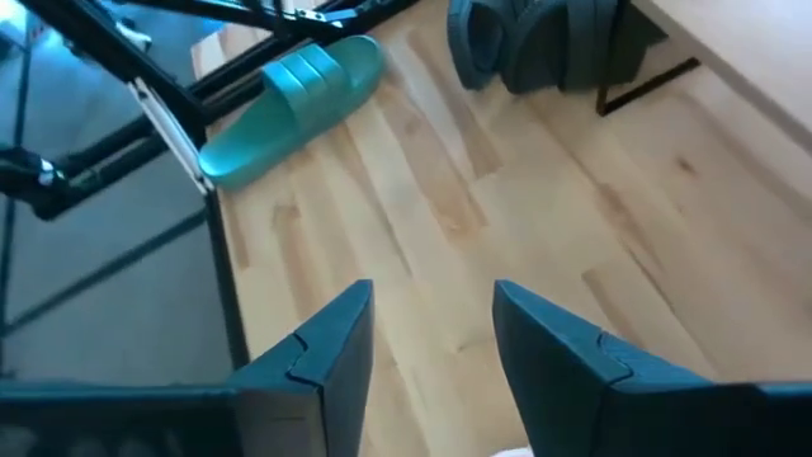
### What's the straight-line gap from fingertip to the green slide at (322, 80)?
0.412 m

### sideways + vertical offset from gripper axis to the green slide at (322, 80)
left: 0.103 m; up: 0.050 m

